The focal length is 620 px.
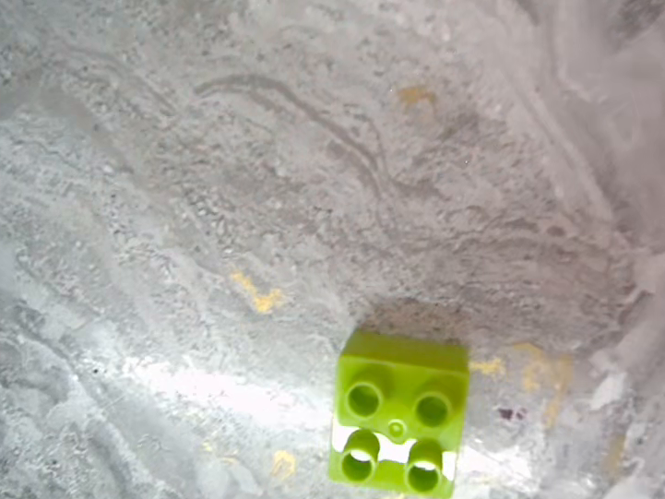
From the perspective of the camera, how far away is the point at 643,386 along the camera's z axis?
0.504 ft

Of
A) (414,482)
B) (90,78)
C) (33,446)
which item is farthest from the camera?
(33,446)

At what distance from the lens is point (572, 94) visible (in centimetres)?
14.7

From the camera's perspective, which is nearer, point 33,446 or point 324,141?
point 324,141

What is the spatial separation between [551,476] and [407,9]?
12.0cm

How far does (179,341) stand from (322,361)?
0.134 ft

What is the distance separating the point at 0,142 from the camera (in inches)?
7.02

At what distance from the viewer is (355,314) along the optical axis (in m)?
0.17

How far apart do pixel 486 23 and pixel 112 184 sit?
0.10 m

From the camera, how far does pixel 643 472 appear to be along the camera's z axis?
157 mm

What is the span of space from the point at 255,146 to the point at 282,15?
3.0 centimetres

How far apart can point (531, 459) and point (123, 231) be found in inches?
4.95

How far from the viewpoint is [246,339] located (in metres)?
0.17

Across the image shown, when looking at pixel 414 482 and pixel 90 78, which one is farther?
pixel 90 78

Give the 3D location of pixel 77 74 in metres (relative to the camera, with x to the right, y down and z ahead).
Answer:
(-0.064, -0.041, 0.171)

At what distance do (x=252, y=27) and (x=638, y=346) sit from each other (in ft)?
0.40

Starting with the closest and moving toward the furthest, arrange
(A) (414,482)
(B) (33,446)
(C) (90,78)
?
(A) (414,482)
(C) (90,78)
(B) (33,446)

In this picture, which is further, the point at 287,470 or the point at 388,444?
the point at 287,470

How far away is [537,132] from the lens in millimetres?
149

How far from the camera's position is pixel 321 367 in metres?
0.17

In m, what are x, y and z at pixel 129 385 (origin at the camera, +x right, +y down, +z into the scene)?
(-0.057, 0.037, 0.183)

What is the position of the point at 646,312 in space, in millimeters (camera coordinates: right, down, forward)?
(81, 15, 151)

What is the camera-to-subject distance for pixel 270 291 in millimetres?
170
